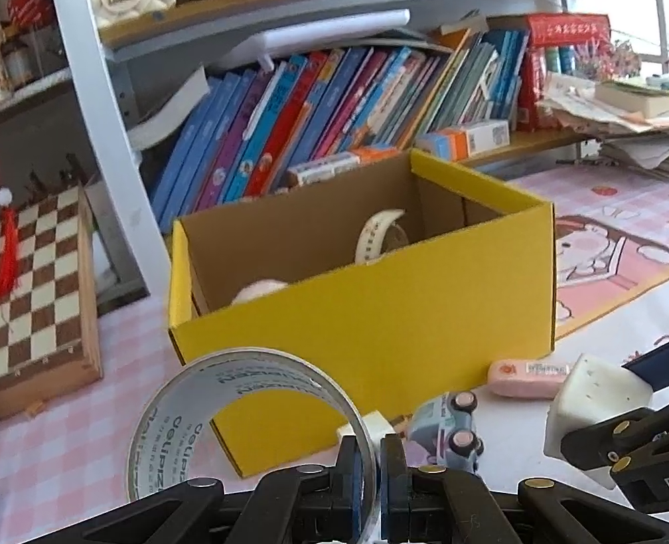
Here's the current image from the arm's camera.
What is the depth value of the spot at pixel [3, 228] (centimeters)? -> 53.7 cm.
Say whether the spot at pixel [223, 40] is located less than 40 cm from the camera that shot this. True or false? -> False
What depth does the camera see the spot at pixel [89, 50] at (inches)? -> Depth: 18.5 in.
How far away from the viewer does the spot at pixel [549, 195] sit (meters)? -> 0.617 m, roughly.
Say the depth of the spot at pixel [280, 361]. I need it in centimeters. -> Roughly 14.3 cm from the viewpoint.
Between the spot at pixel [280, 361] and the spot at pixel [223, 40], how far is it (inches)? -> I get 29.8 in.
